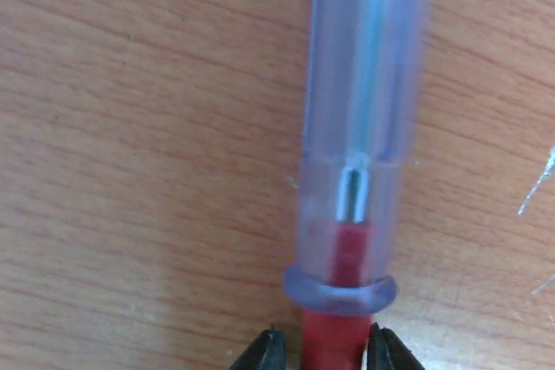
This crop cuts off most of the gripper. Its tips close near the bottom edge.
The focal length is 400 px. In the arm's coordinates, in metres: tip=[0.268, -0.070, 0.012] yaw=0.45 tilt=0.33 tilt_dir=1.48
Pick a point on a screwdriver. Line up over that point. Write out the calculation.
Screwdriver: pixel (370, 4)
Going straight down, the gripper lands at: (326, 354)
Error right in the picture ≈ 0.008 m
Error up in the picture ≈ 0.077 m
Picture right, in the arm's axes = (cos(yaw), sin(yaw)) = (cos(0.45), sin(0.45)) = (0.900, 0.435)
Picture up, in the arm's axes = (-sin(yaw), cos(yaw)) = (-0.435, 0.900)
Move = error right × picture right + error up × picture up = 0.008 × (0.900, 0.435) + 0.077 × (-0.435, 0.900) = (-0.026, 0.073) m
New position = tip + move = (0.268, -0.070) + (-0.026, 0.073) = (0.242, 0.003) m
Distance to move = √((-0.026)² + 0.073²) = 0.077 m
Lined up already (within 0.02 m)? 0.077 ≥ 0.02, so no
